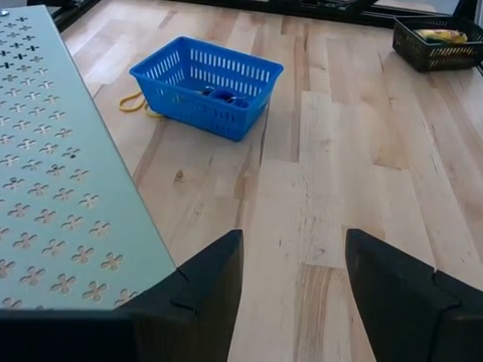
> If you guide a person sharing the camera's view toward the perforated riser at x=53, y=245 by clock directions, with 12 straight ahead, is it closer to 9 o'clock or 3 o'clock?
9 o'clock
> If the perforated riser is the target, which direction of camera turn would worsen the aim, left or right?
right
